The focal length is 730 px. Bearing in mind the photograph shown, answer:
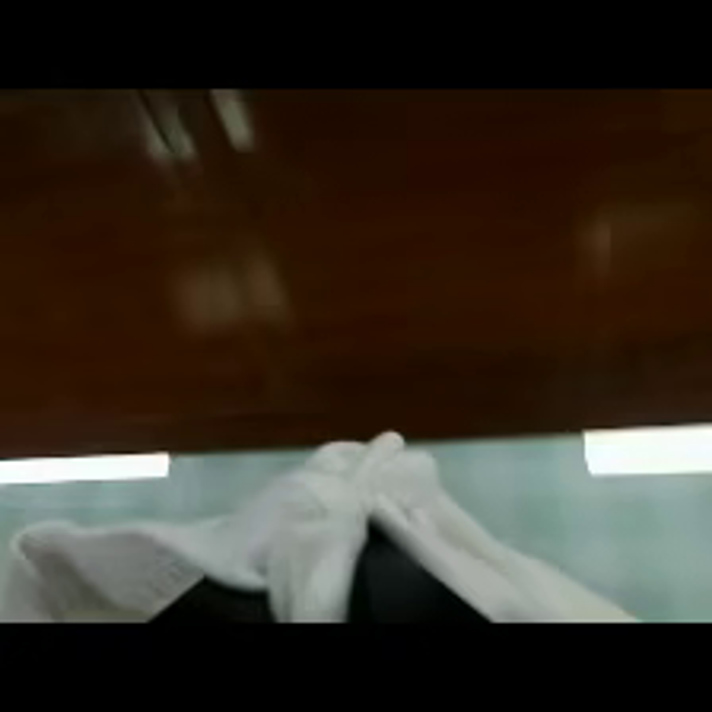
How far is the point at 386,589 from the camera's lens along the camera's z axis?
0.486ft

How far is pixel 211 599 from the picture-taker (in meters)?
0.140

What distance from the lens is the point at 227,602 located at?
138mm
